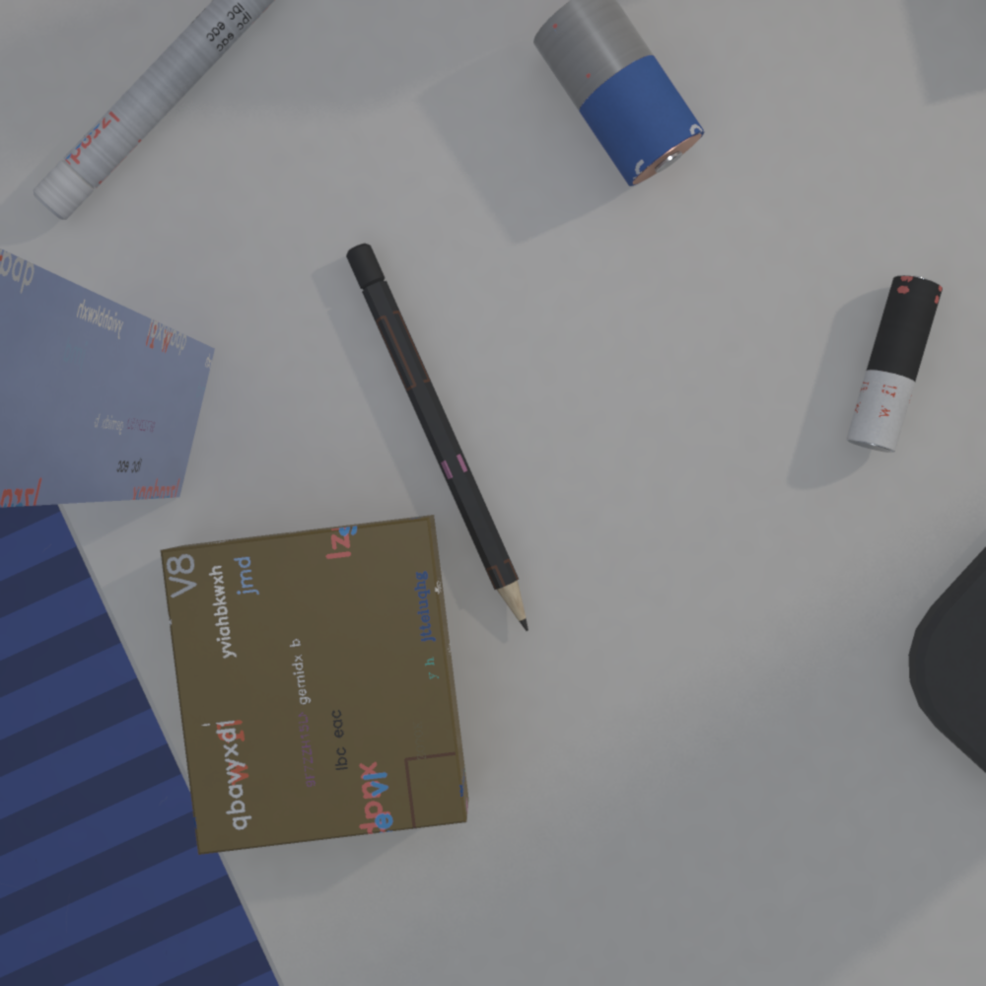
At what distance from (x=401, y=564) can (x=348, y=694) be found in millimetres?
39

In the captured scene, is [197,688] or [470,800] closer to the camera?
[197,688]

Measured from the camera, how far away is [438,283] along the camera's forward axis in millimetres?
367

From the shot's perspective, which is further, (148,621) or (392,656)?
(148,621)

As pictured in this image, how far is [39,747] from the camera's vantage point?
1008 mm

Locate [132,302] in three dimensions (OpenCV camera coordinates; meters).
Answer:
(-0.108, -0.057, 0.367)

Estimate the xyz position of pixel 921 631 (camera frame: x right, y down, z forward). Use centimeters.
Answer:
(12.6, 4.1, 36.1)

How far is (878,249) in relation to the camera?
0.37 metres

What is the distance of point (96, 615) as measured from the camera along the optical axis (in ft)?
3.31

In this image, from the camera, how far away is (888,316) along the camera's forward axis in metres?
0.36

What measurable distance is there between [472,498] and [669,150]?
11.3cm

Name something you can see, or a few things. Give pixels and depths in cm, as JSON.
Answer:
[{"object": "battery", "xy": [618, 87], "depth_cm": 34.1}]

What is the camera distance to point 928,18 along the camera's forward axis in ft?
1.20

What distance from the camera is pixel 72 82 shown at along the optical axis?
0.37m

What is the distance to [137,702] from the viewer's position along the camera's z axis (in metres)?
1.01

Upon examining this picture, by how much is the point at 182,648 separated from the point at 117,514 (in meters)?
0.05

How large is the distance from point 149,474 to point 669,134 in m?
0.17

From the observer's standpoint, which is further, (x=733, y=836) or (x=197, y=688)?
(x=733, y=836)
